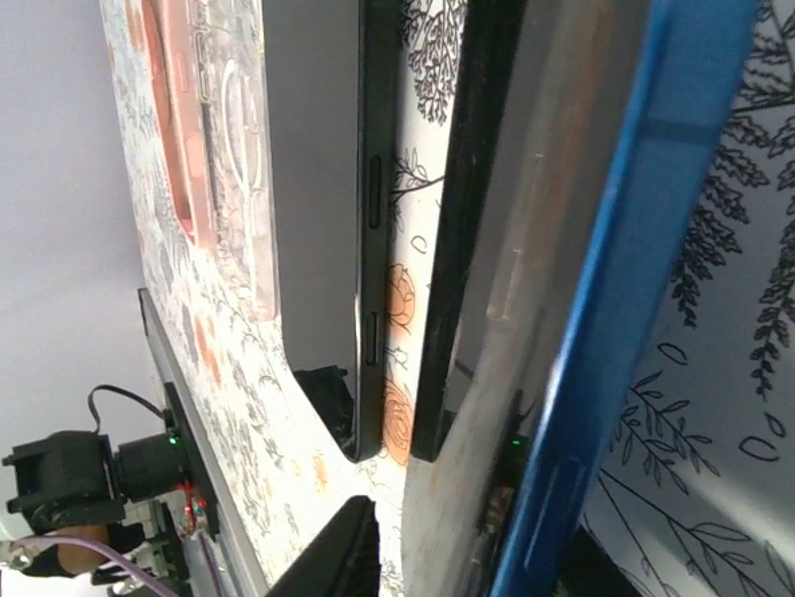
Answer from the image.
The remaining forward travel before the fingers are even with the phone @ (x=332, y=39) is 83 millimetres.
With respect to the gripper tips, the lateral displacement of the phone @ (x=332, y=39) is 32 millimetres to the left.
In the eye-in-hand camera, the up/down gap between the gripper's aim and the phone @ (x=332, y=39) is 75 millimetres up.
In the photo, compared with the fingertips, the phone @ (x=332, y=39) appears higher.
